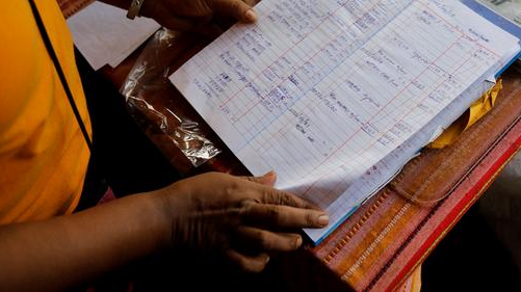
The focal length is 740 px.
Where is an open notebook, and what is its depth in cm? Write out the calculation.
Position in the image: (345, 75)
Edges: (214, 128), (483, 19)
Apparent size = sqrt((483 - 214)^2 + (128 - 19)^2) = 290 px
Physical size: about 29.7 cm
Distance = focal length * physical size / apparent size = 740 * 29.7 / 290 = 75.8 cm
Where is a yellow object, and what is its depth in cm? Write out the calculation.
Position in the image: (468, 117)
Edges: (428, 148), (501, 86)
Apparent size = sqrt((501 - 428)^2 + (148 - 86)^2) = 96 px
Physical size: about 9.5 cm
Distance = focal length * physical size / apparent size = 740 * 9.5 / 96 = 73.2 cm
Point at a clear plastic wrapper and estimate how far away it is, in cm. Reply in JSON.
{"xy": [181, 47], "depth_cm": 83.5}
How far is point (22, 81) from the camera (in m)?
0.612
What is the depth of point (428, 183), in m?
0.717
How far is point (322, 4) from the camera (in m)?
0.810
